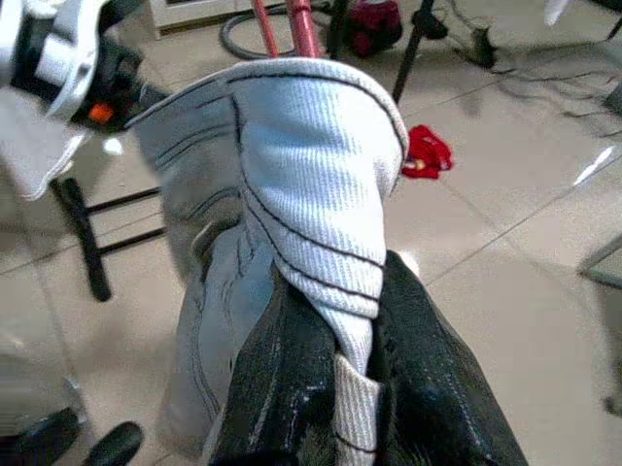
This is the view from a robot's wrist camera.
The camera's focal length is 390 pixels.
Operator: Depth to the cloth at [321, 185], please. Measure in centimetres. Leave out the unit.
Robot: 6.7
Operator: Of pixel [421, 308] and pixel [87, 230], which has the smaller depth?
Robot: pixel [421, 308]
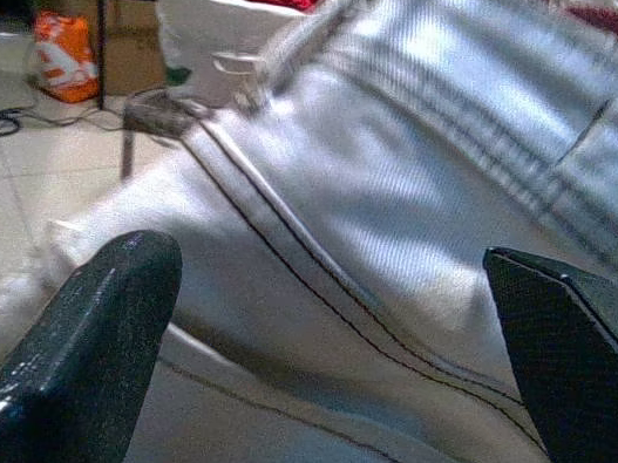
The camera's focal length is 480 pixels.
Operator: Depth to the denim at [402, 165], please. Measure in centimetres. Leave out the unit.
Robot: 11.4
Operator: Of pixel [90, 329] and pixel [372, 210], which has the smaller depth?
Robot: pixel [90, 329]
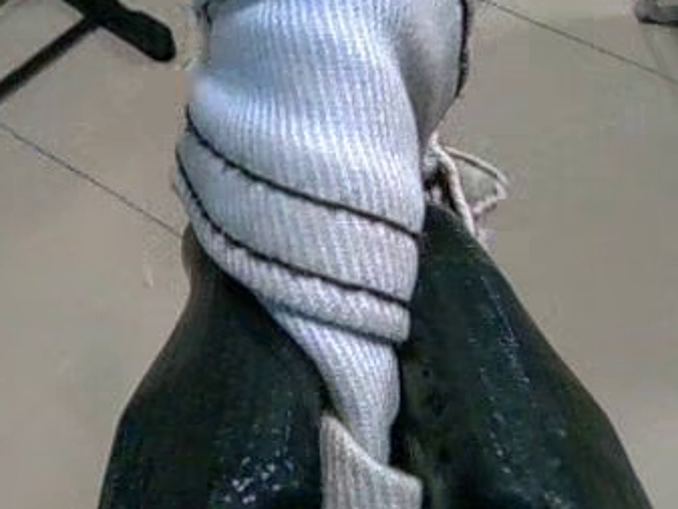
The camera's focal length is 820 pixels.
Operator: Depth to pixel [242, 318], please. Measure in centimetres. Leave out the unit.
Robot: 6.4
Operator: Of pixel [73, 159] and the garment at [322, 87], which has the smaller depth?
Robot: garment at [322, 87]
